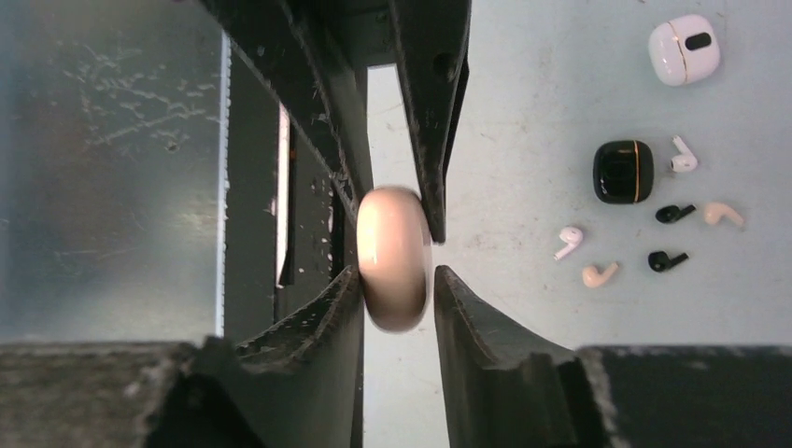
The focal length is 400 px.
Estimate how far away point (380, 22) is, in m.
0.139
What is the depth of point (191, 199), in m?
0.432
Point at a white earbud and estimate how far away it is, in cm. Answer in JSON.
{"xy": [683, 162], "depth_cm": 32.4}
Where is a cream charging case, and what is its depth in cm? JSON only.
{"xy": [683, 42], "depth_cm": 31.5}
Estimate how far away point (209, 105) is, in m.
0.430
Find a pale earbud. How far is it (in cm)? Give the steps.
Location: (595, 279)
Edge pixels: (583, 278), (613, 274)
Span in pixels = √((613 - 583)² + (278 - 274)²) = 30 px
Physical span ≈ 2.5 cm
Distance = focal length × physical span / span in pixels = 400 × 2.5 / 30 = 33.3 cm
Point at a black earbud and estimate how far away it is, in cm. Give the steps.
Location: (661, 263)
Edge pixels: (648, 261), (683, 261)
Span in pixels = 683 - 648 = 35 px
Physical span ≈ 2.8 cm
Distance = focal length × physical span / span in pixels = 400 × 2.8 / 35 = 32.0 cm
